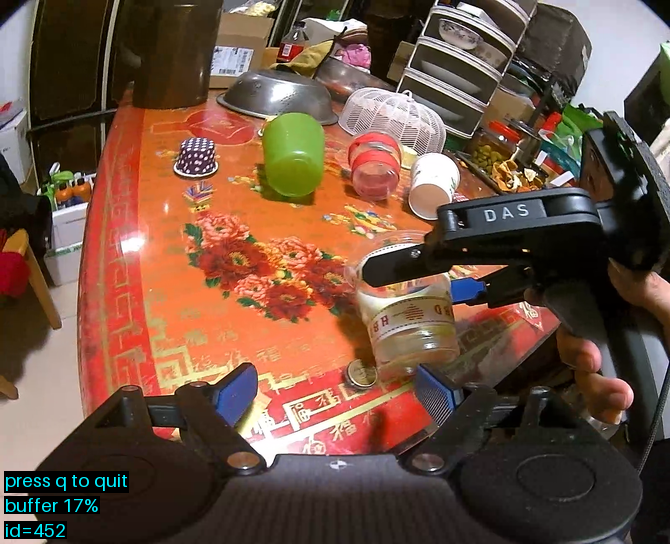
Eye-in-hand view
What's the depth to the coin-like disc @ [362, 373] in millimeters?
192 mm.
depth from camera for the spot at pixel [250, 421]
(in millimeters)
157 mm.
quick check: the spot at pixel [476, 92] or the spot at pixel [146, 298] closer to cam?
The spot at pixel [146, 298].
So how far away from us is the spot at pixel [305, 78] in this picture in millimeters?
533 mm.
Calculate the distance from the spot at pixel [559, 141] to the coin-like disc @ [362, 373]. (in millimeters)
1124 mm.
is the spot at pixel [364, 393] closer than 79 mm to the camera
No.
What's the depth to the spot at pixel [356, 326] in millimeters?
225 mm.
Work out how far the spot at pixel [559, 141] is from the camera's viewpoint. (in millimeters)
773 mm.
